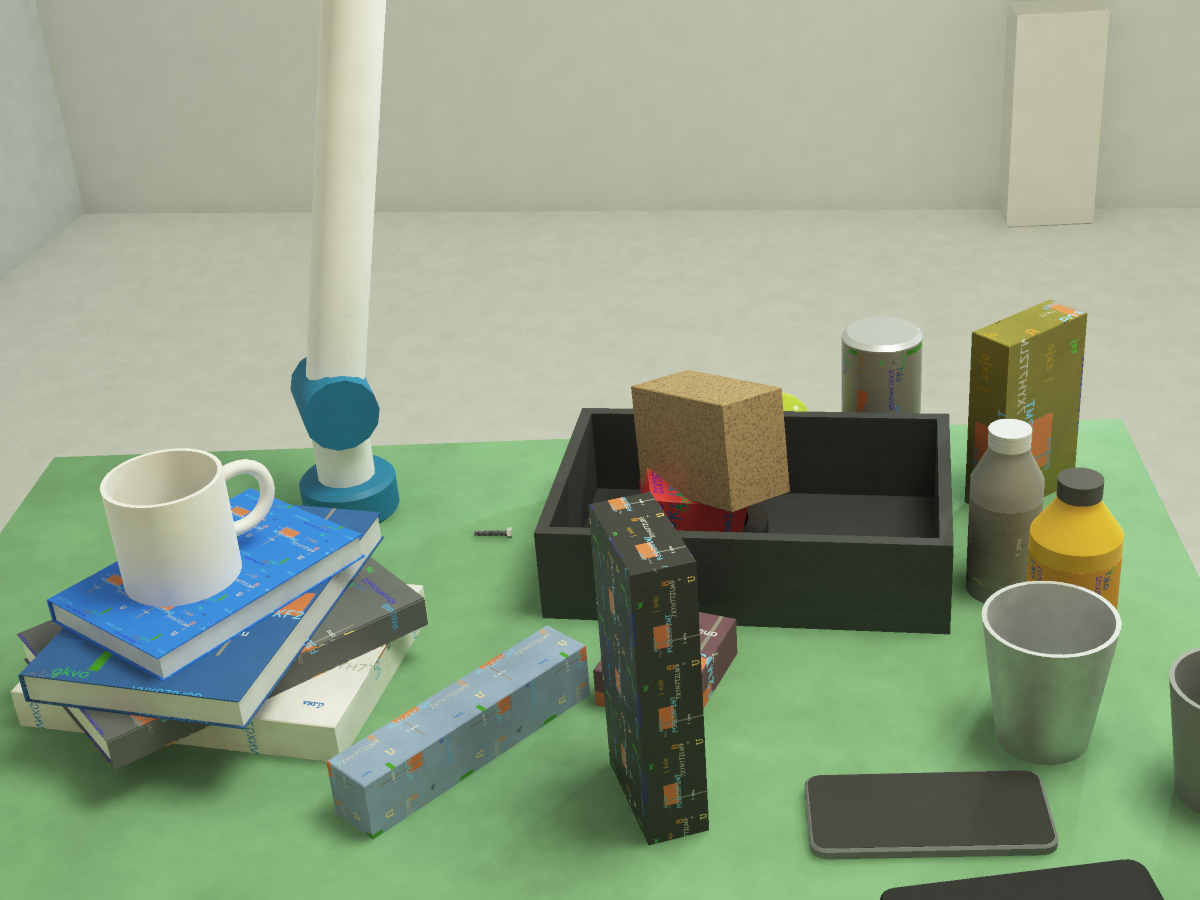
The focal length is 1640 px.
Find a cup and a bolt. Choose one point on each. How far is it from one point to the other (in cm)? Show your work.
Cup: at (1048, 686), depth ≈ 100.9 cm
Bolt: at (495, 533), depth ≈ 133.8 cm
Offset across the image ≈ 36.9 cm
Depth offset = 133.8 - 100.9 = 32.9 cm
Straight-line distance = √(offset across the image² + depth offset²) = √(36.9² + 32.9²) = 49.4 cm
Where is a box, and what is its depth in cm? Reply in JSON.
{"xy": [712, 438], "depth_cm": 120.2}
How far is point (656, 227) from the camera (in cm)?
445.9
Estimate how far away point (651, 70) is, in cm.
438.4
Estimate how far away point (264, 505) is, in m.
1.16
